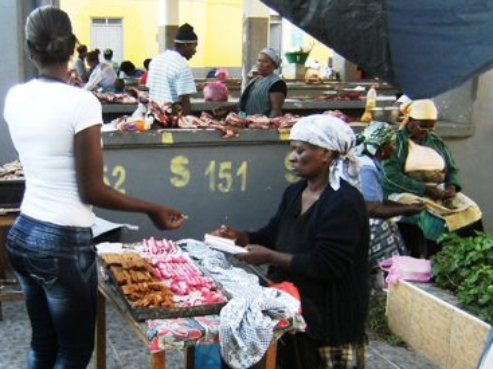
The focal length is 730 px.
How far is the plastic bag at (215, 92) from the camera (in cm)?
990.6
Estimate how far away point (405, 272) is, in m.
4.938
